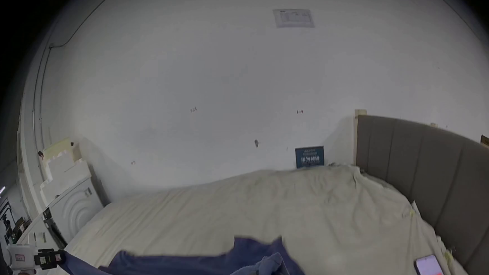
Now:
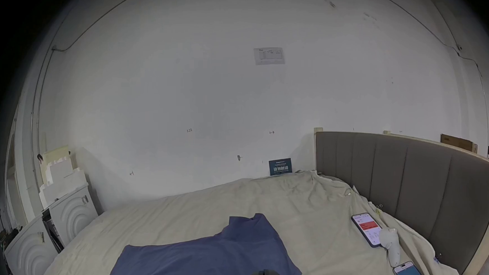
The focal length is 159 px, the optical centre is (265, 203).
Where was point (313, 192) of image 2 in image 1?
[358, 205]
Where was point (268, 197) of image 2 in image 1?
[293, 205]
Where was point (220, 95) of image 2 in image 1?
[232, 65]
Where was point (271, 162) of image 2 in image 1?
[297, 151]
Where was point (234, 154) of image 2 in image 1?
[250, 140]
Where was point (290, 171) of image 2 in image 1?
[322, 163]
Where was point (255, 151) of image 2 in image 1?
[278, 135]
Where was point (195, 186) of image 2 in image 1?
[203, 177]
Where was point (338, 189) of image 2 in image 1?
[393, 204]
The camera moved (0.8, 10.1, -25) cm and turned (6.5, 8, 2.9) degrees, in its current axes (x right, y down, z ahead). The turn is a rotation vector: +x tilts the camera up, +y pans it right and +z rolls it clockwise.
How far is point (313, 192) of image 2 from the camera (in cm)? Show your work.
Same point in image 1: (358, 205)
Lens distortion: too large to triangulate
Depth by eye: about 77.0 cm
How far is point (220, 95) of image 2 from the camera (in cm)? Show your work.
Same point in image 1: (232, 65)
Lens distortion: too large to triangulate
Depth by eye: about 95.2 cm
